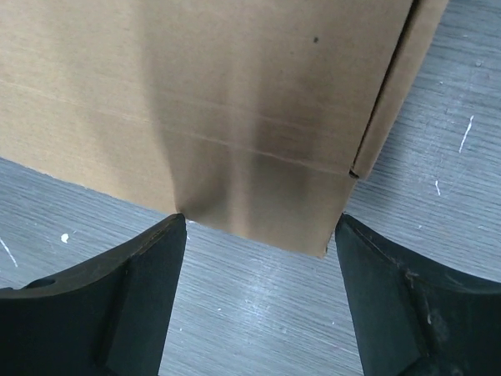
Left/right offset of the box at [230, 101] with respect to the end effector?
Left 0.8 centimeters.

